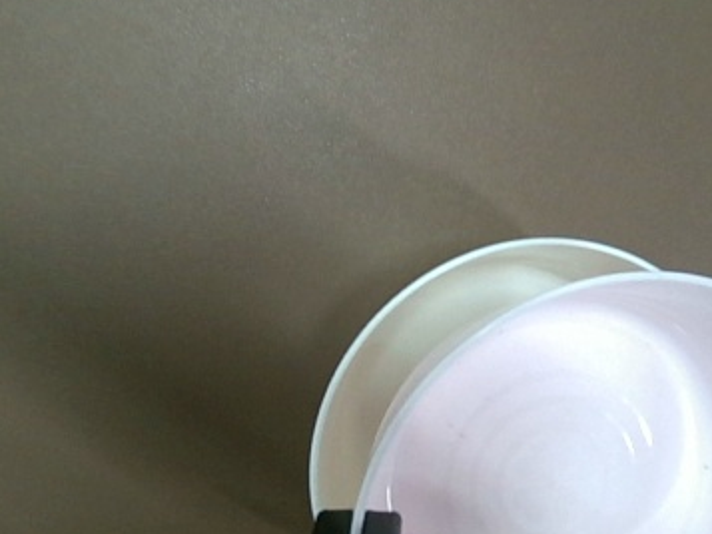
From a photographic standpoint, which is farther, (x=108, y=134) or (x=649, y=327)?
(x=108, y=134)

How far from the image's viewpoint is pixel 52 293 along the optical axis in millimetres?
221

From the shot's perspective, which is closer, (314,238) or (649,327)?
(649,327)

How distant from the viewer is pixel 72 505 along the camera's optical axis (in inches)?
9.07

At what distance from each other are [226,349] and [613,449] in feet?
0.36

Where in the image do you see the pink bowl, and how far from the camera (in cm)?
(639, 477), 19.3 cm

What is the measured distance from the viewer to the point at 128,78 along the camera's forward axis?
215 millimetres

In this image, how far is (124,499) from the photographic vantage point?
0.23m

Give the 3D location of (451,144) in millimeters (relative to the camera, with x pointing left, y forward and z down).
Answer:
(-28, 227, -36)

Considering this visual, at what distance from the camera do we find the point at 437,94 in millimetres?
224

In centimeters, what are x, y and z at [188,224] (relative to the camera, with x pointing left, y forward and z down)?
(4.7, 22.2, -1.2)

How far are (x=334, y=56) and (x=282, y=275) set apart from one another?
64 millimetres

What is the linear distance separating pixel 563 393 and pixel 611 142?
0.08m

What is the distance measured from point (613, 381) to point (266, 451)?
0.10m

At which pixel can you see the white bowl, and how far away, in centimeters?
(354, 397), 22.4 centimeters

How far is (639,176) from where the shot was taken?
0.23 m

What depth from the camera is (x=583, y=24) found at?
0.23 m

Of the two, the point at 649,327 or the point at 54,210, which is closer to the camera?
the point at 649,327

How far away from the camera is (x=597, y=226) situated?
0.23 meters
